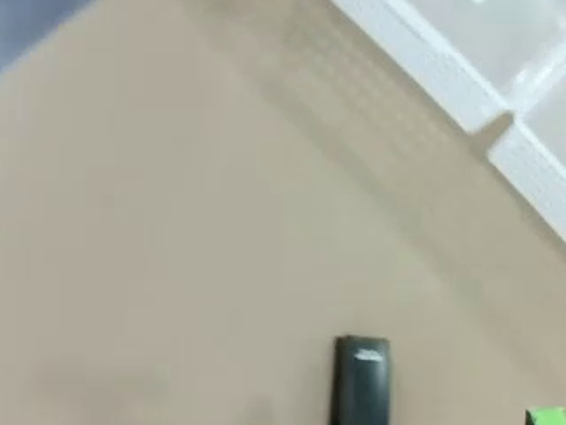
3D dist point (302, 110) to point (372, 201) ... 8.8 cm
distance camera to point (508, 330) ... 46.4 cm
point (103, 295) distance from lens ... 42.7 cm
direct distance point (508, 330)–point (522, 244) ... 7.1 cm
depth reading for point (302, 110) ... 48.5 cm
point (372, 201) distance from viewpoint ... 47.4 cm
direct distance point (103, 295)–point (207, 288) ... 7.3 cm
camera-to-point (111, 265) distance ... 43.4 cm
